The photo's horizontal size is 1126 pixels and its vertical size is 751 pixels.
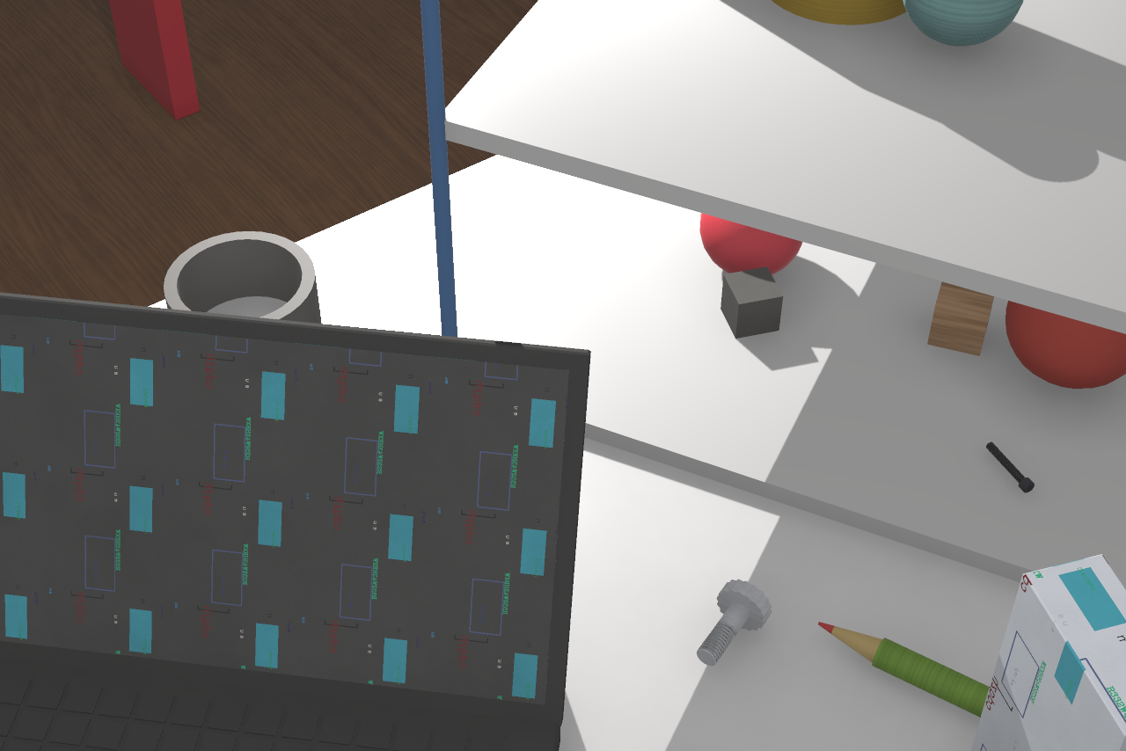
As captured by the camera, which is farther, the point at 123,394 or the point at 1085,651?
the point at 123,394

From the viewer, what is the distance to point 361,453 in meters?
0.85

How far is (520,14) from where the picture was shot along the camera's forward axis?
298.5 centimetres

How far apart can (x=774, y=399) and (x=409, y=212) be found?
0.30m

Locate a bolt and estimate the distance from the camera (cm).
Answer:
(736, 616), 91.7 cm

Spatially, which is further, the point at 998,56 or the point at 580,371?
the point at 998,56

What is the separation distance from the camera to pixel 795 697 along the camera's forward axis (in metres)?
0.91

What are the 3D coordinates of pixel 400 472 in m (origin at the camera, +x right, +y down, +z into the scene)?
(-0.079, 0.048, 0.853)

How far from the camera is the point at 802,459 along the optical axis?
100.8 cm

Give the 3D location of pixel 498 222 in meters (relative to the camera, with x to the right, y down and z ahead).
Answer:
(-0.044, -0.104, 1.180)

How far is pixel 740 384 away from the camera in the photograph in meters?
1.05

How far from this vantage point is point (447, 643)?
87.4 centimetres

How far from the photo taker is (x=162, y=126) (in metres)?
2.75

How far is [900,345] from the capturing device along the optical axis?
1.08 metres

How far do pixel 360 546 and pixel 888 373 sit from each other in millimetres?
366

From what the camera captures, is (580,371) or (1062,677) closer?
(1062,677)

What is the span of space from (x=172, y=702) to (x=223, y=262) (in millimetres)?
320

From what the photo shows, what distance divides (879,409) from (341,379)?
0.35 metres
